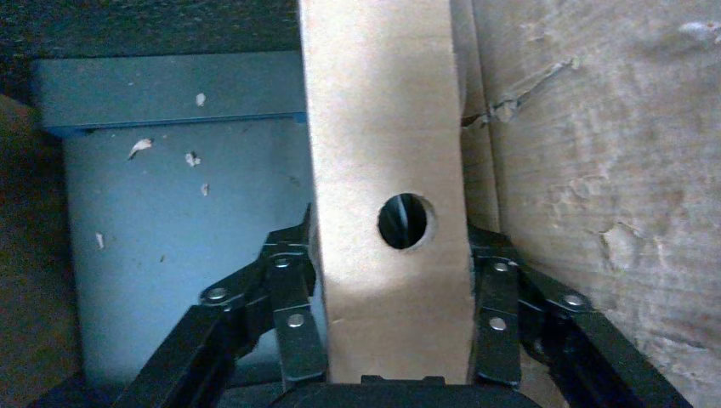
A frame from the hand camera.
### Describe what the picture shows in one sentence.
A black two-fingered gripper is positioned around a long tan piece with a round hole in it, with a blue-grey surface scattered with pale scraps on the left and worn brown cardboard on the right.

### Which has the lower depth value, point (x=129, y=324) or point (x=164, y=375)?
It's point (x=164, y=375).

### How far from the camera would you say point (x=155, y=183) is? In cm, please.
Point (x=155, y=183) sits about 23.8cm away.

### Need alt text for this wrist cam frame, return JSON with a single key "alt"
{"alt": "Black robot gripper around a tan cardboard piece with a round hole, above a dark blue-grey surface with pale flecks"}

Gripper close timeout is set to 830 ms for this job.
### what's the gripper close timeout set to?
830 ms

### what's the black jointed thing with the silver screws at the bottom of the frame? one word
Gripper

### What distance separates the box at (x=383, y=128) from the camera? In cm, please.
The camera is 11.6cm from the box at (x=383, y=128).

